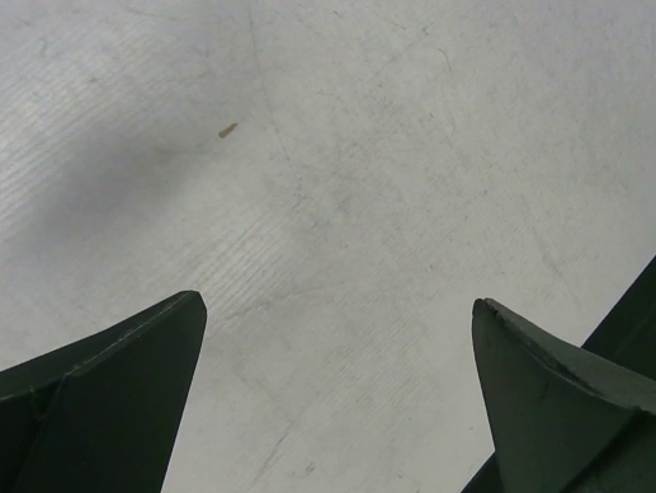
<question>In this image, is the surface at column 109, row 242 over 50 centimetres away from the camera?</question>
<answer>No.</answer>
<question>What's the camera's distance to the surface at column 534, row 304?</question>
<answer>It's about 41.1 centimetres away.</answer>
<question>Of the surface at column 223, row 391 and the surface at column 391, row 440, is the latter farther from the camera?</question>
<answer>Yes.</answer>
<question>What's the camera's distance to the surface at column 541, row 17?</question>
<answer>Looks like 35.9 centimetres.</answer>
<question>How far does the surface at column 378, row 371 lie from the point of view of this shot?</question>
<answer>The surface at column 378, row 371 sits about 35.5 centimetres away.</answer>
<question>Estimate, in the real 3D scene, the distance from the surface at column 378, row 371 to the surface at column 567, row 492.</question>
<answer>Roughly 27.8 centimetres in a straight line.</answer>
<question>How far are the surface at column 109, row 242 and the surface at column 391, row 440 from each other?</question>
<answer>Best guess: 24.4 centimetres.</answer>
